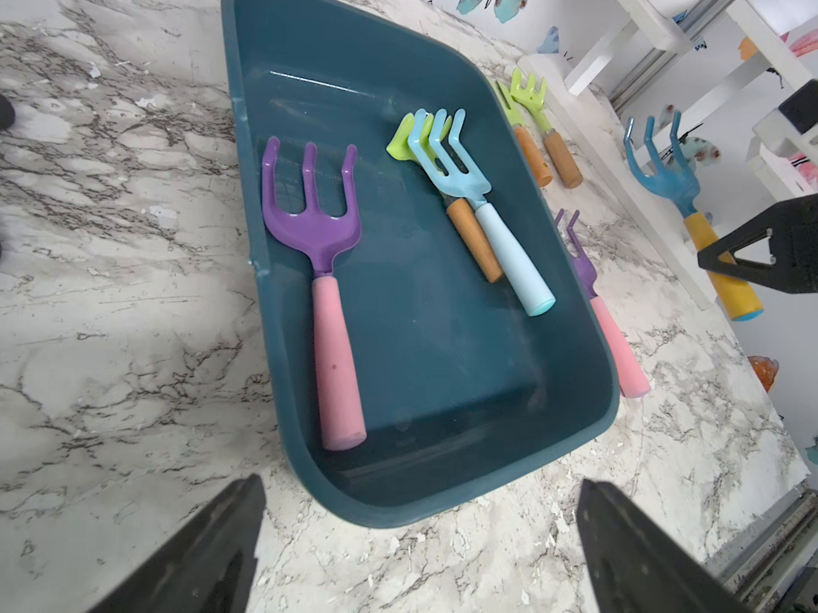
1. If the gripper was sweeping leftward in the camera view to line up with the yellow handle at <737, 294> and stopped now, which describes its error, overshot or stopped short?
overshot
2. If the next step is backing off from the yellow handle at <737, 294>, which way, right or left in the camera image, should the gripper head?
left
